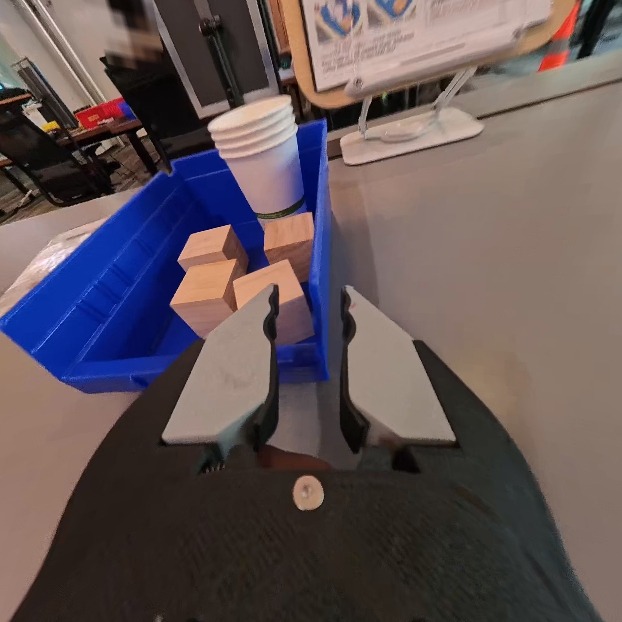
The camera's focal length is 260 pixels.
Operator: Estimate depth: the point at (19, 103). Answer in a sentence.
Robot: The depth is 324.0 cm.
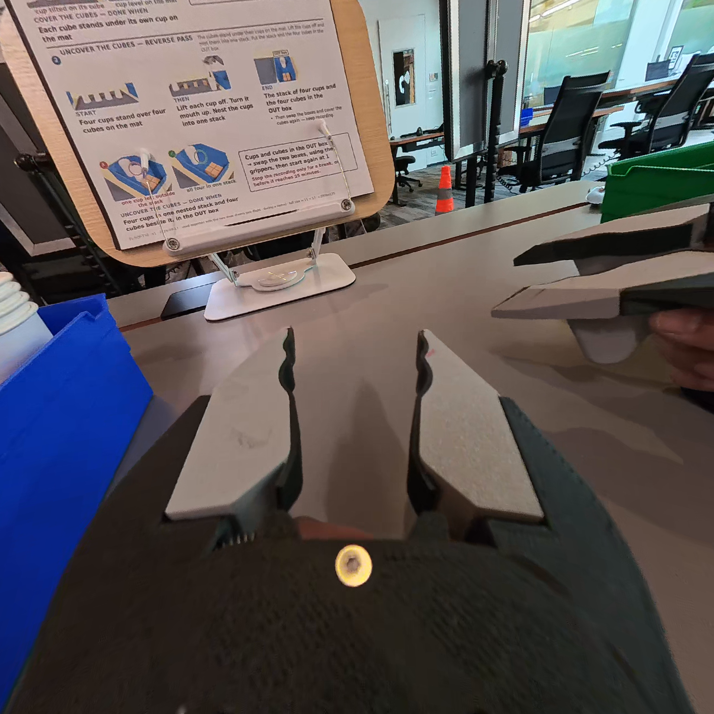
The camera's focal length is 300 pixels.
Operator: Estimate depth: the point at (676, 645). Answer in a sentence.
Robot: The depth is 11.7 cm.
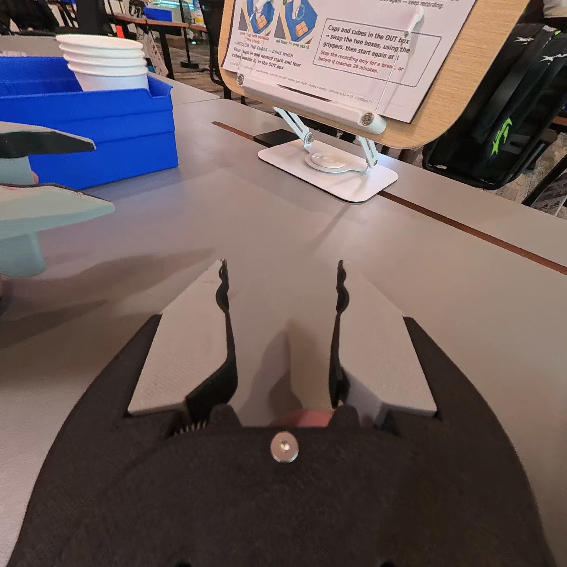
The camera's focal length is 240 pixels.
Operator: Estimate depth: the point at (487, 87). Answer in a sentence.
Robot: The depth is 109.8 cm.
